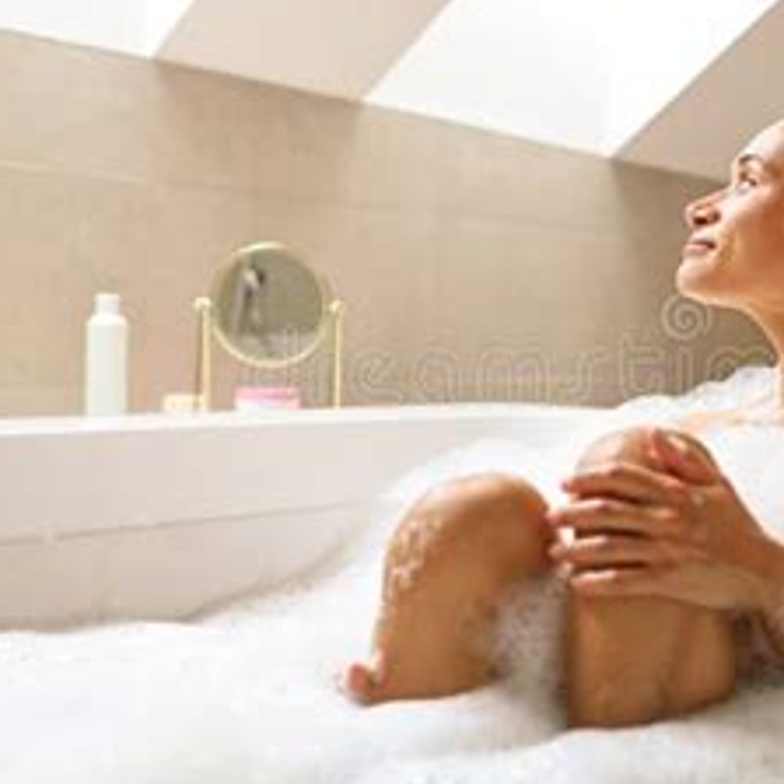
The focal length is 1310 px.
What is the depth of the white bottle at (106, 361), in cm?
171.3
